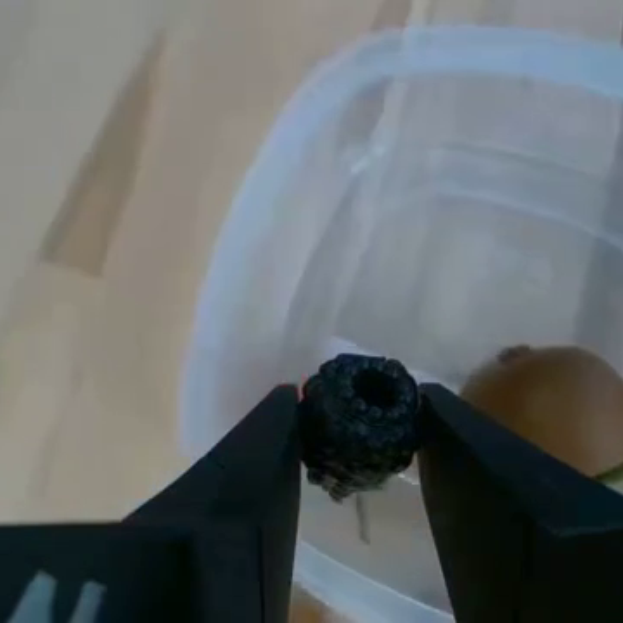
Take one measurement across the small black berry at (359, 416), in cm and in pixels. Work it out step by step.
True span ~ 2.5 cm
Opposite edges: (356, 493), (362, 354)
Apparent span = sqrt((362 - 356)**2 + (493 - 354)**2) = 139 px
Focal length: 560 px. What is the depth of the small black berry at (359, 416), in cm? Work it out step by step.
Distance = focal length * true span / apparent span = 560 * 2.5 / 139 = 10.1 cm
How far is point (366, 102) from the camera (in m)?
0.22
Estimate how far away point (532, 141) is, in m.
0.20
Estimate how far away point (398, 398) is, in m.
0.10
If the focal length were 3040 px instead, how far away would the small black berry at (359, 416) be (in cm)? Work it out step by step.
Distance = focal length * true span / apparent span = 3040 * 2.5 / 139 = 54.7 cm
